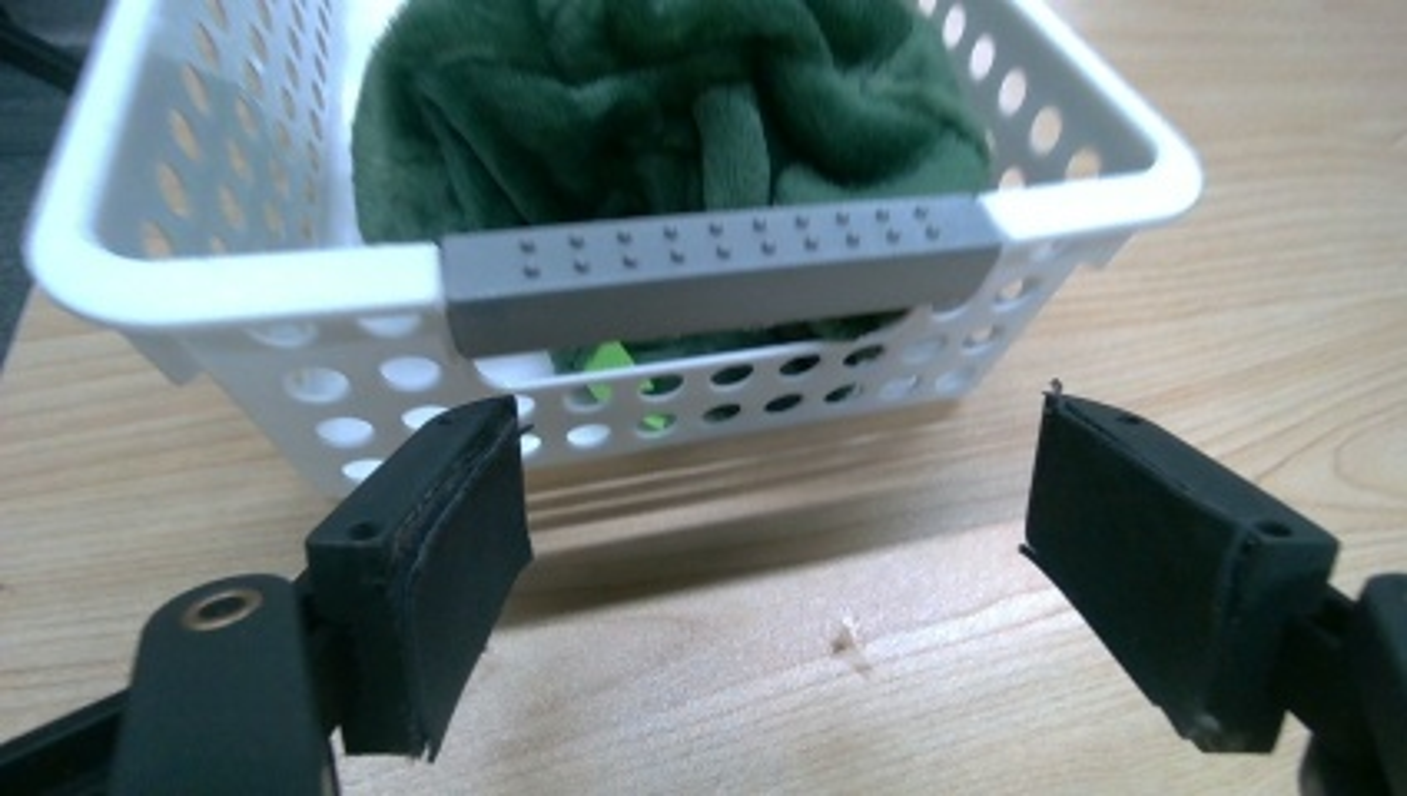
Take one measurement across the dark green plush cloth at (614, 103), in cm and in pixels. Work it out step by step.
Real size ≈ 12.7 cm
Opposite edges: (356, 125), (952, 75)
Size in pixels = √((952 - 356)² + (125 - 75)²) = 598 px
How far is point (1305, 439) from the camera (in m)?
0.19
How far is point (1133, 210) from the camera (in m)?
0.11
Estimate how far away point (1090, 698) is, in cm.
14.4
